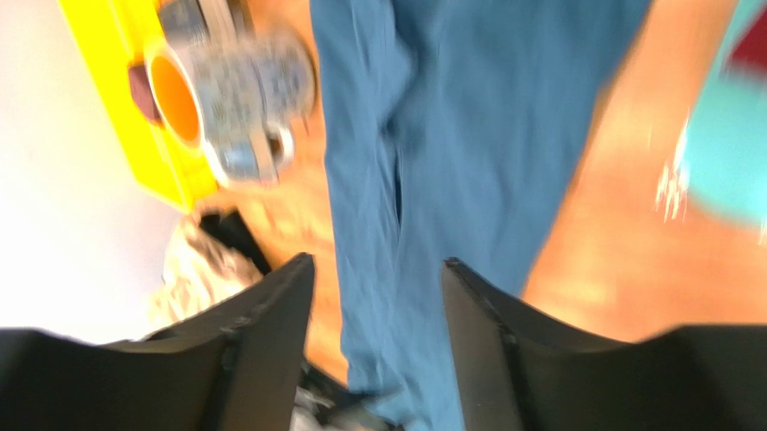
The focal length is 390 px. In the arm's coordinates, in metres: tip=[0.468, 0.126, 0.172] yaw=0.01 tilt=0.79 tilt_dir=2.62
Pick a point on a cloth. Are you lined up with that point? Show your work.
Cloth: pixel (462, 79)
Going straight down, the gripper lands at: (535, 151)
Gap right in the image ≈ -0.057 m
Gap up in the image ≈ 0.039 m
Image right, in the arm's axes = (cos(yaw), sin(yaw)) = (cos(0.01), sin(0.01)) = (1.000, 0.010)
Image up, in the arm's axes = (-sin(yaw), cos(yaw)) = (-0.010, 1.000)
Move = gap right × image right + gap up × image up = -0.057 × (1.000, 0.010) + 0.039 × (-0.010, 1.000) = (-0.057, 0.038) m
Goal = tip + move = (0.468, 0.126) + (-0.057, 0.038) = (0.411, 0.164) m
Distance to move = √((-0.057)² + 0.038²) = 0.069 m
Lined up (within 0.02 m)? 0.069 ≥ 0.02, so no
